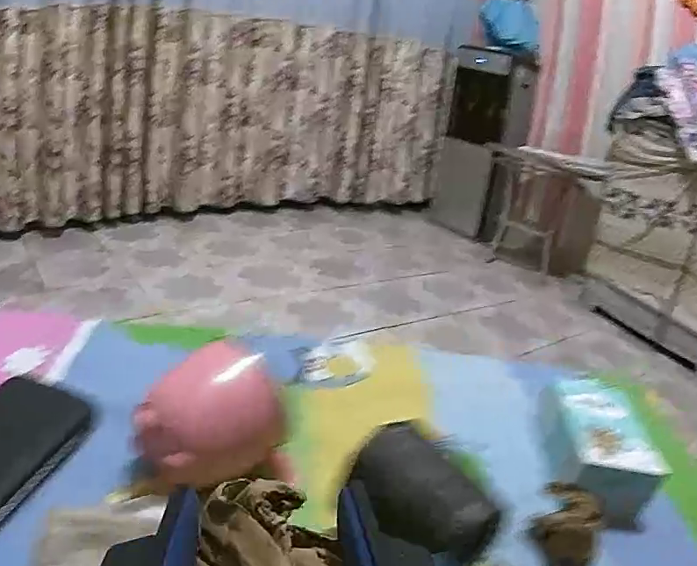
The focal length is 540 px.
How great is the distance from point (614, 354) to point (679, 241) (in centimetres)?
54.0

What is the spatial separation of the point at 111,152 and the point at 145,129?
0.18 m

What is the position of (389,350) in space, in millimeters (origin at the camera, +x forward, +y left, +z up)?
(491, -37, -61)

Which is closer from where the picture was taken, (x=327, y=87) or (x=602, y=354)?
(x=602, y=354)

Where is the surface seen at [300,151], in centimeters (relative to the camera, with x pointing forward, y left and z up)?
(271.0, 22.8, 67.4)

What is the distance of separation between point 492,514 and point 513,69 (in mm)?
2796

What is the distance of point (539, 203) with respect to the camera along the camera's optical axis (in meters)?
2.69

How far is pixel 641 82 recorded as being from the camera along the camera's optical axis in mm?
2029

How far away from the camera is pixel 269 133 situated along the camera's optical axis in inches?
101.17

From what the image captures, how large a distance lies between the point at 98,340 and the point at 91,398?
0.09m

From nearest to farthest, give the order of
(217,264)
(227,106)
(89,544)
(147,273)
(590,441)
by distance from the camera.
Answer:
(89,544) < (590,441) < (147,273) < (217,264) < (227,106)

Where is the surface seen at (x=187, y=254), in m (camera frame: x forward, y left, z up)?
(2.032, 0.615, 0.121)

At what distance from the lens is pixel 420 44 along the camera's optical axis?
2.83m

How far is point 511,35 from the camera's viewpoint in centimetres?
260.5

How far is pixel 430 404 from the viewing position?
1.386 ft

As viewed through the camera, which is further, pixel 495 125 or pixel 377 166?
pixel 377 166

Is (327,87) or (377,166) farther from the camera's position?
(377,166)

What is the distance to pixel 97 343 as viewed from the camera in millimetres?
421

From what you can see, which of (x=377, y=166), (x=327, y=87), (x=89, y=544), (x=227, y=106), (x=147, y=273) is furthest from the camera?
(x=377, y=166)

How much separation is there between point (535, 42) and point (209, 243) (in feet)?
6.76

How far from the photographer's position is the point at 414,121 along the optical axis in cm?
298.0

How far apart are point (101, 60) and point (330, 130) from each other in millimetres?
1229

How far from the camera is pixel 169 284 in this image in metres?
1.74
